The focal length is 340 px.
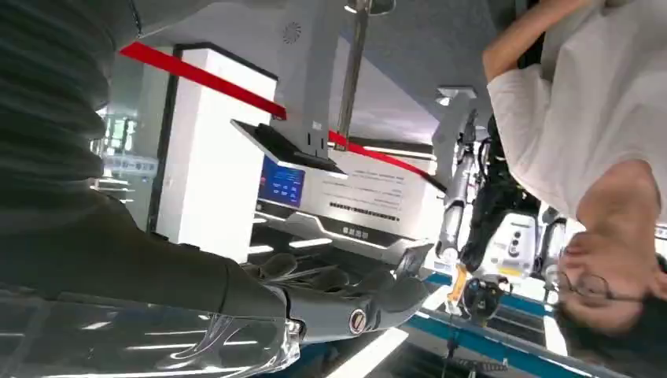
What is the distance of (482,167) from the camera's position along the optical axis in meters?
1.887

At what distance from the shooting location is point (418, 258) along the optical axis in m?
5.846

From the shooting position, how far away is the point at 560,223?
1.852m

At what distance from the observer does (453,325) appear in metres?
4.240

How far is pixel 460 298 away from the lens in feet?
6.401

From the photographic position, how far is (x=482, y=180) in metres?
1.877
